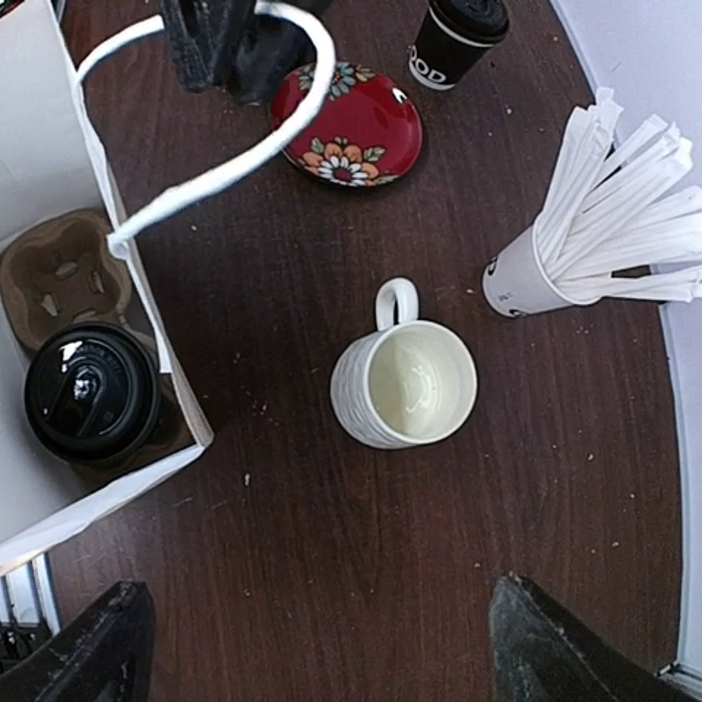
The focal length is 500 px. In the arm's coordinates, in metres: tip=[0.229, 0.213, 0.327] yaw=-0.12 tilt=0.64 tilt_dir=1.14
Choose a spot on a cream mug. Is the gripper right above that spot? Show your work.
Cream mug: pixel (402, 383)
Going straight down, the gripper lands at: (236, 486)
Error right in the picture ≈ 0.144 m
Error up in the picture ≈ 0.086 m
Picture right, in the arm's axes = (cos(yaw), sin(yaw)) = (cos(-0.12), sin(-0.12)) = (0.993, -0.120)
Picture up, in the arm's axes = (-sin(yaw), cos(yaw)) = (0.120, 0.993)
Move = error right × picture right + error up × picture up = 0.144 × (0.993, -0.120) + 0.086 × (0.120, 0.993) = (0.153, 0.068) m
Goal = tip + move = (0.229, 0.213) + (0.153, 0.068) = (0.382, 0.281) m
Distance to move = √(0.153² + 0.068²) = 0.167 m
Lined up (within 0.02 m)? 0.167 ≥ 0.02, so no
